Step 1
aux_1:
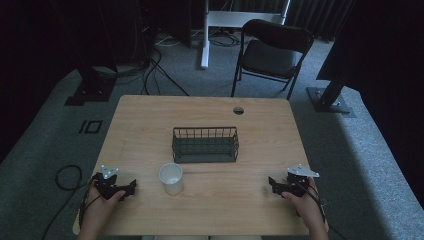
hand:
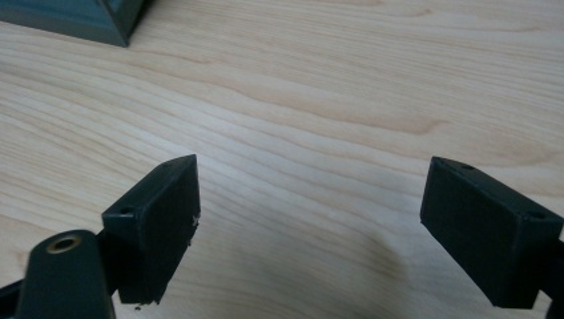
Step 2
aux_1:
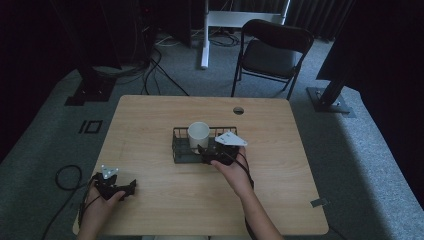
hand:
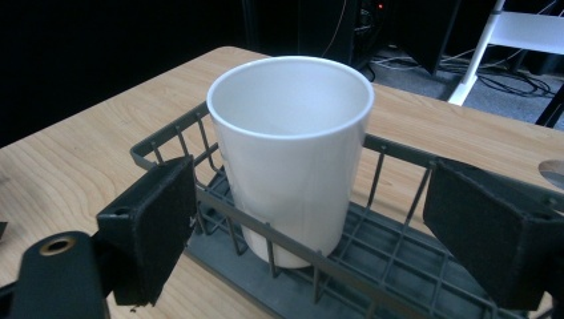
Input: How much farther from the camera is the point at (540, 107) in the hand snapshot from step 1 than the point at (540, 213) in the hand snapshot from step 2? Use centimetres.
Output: 8.8
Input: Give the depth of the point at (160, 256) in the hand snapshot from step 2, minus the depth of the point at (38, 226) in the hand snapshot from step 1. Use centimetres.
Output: -5.4
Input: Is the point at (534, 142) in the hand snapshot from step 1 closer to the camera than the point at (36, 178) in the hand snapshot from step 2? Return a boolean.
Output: True
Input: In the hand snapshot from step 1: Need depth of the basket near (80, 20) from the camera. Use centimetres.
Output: 18.0
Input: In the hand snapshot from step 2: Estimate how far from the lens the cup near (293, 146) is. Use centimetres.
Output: 10.5
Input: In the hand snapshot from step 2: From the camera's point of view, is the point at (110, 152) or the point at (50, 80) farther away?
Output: point at (50, 80)
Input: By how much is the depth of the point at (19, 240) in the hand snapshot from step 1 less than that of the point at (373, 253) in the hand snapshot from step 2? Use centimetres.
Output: 7.3
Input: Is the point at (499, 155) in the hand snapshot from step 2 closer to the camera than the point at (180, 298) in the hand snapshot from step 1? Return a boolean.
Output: False
